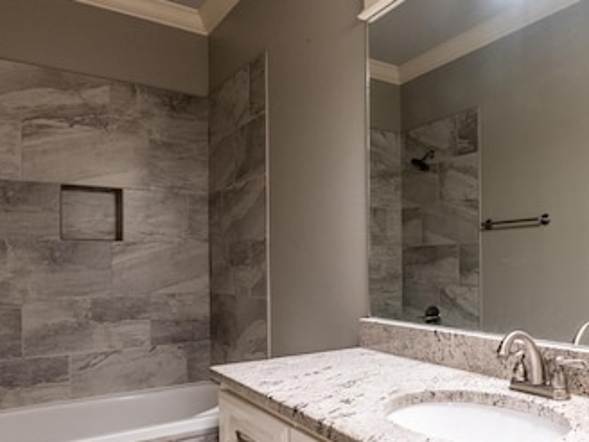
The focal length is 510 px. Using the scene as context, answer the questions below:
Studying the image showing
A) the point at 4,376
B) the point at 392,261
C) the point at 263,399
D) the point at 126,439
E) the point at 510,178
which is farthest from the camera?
the point at 4,376

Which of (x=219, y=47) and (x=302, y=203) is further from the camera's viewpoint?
(x=219, y=47)

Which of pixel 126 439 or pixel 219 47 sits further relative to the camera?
pixel 219 47

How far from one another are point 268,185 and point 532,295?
149cm

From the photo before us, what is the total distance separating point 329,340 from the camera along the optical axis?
76.8 inches

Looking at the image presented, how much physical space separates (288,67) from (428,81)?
31.7 inches

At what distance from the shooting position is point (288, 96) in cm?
234

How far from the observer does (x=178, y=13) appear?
324 cm

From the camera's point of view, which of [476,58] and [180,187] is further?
[180,187]

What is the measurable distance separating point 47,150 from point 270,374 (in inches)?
84.2

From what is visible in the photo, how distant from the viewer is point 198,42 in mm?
3345

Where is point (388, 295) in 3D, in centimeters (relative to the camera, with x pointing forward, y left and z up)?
(174, -33, -26)

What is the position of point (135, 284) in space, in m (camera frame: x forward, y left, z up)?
(3.11, 0.87, -0.38)

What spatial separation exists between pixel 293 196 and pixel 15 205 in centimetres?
150

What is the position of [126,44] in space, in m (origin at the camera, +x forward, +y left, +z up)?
(3.17, 0.89, 0.96)

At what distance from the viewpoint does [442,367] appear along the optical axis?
136 cm

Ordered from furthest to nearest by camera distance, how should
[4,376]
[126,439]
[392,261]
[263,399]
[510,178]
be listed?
[4,376] > [126,439] > [392,261] > [510,178] > [263,399]

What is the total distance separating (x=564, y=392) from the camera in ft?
3.15

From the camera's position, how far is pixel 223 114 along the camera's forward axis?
3076 millimetres

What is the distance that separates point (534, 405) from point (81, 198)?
269 centimetres

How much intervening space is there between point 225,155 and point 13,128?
3.29ft

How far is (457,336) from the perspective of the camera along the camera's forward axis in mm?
1356

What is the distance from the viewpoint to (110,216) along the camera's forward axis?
3117mm
